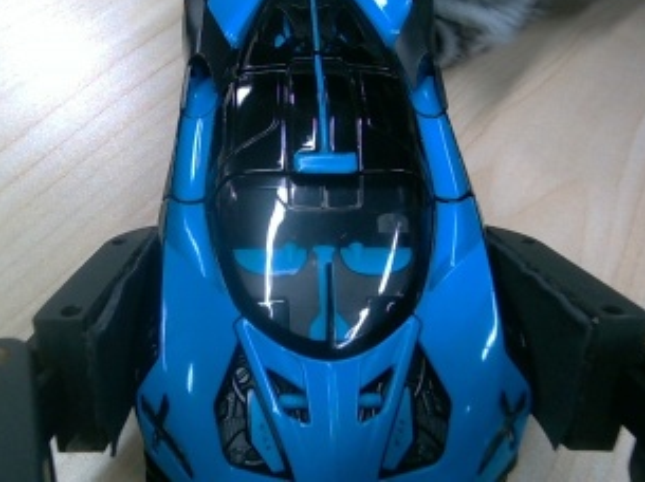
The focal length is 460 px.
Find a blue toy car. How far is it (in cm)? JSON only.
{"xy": [333, 373], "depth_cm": 6.8}
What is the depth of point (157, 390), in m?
0.069
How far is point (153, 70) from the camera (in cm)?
14.8
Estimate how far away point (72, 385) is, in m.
0.065
